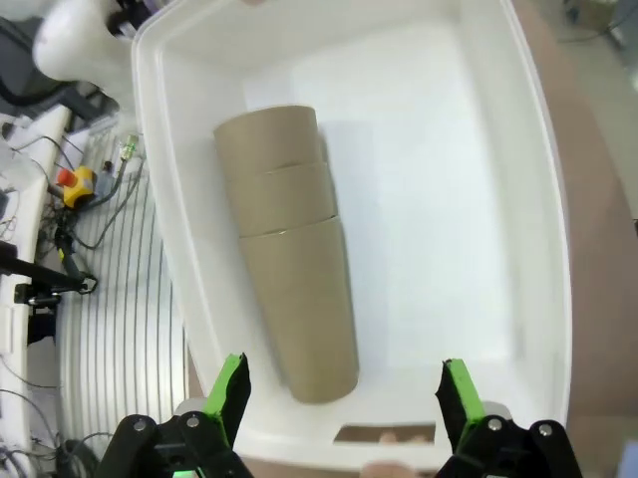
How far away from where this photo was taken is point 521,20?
42.9cm

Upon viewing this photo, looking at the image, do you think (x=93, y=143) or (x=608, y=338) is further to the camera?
(x=93, y=143)

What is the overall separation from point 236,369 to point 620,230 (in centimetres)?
45.5

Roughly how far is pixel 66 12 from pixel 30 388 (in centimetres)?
78.4

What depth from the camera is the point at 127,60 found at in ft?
1.689

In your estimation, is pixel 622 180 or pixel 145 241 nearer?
pixel 622 180

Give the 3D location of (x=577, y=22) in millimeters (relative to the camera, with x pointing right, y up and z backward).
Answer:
(1510, 1340, -1336)

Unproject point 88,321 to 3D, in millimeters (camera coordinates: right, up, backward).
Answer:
(-512, -153, -669)

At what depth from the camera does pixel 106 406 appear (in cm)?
60.4

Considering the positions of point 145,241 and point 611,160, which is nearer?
point 611,160

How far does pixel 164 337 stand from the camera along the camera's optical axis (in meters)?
0.610

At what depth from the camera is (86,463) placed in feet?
1.847

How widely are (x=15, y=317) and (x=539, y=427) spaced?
943mm

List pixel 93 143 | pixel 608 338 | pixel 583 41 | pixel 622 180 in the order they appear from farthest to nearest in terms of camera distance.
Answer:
1. pixel 583 41
2. pixel 93 143
3. pixel 622 180
4. pixel 608 338

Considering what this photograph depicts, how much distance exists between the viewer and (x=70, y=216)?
2.520 ft

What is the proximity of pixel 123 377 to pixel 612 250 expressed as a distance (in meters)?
0.838

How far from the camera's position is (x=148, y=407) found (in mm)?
579

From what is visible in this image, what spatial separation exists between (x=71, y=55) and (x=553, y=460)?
0.664 meters

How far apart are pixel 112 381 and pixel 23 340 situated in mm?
256

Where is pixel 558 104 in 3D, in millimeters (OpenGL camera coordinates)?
(334, 206, -382)

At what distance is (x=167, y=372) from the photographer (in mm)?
589

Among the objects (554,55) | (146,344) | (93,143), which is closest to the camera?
(554,55)

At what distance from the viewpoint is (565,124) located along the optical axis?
0.373 metres
